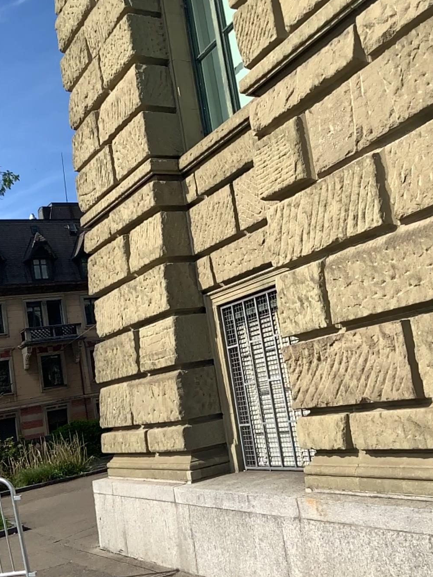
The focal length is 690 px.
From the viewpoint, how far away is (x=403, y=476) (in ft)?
12.8

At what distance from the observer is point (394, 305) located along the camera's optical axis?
390 cm

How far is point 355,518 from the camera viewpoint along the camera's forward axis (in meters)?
4.05

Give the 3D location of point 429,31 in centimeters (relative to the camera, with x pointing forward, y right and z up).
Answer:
(360, 113, 137)

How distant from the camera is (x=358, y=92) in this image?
4.09m

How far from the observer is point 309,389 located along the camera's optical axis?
4.55 m

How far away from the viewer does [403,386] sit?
12.7 ft

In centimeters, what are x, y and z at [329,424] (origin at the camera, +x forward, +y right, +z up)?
(444, 73, -88)

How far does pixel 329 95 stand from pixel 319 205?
70cm

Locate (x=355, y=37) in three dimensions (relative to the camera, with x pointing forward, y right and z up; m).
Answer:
(4.08, 0.83, 1.50)

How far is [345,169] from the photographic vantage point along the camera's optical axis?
4224mm

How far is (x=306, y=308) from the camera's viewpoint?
457 centimetres

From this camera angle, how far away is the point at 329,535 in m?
4.23
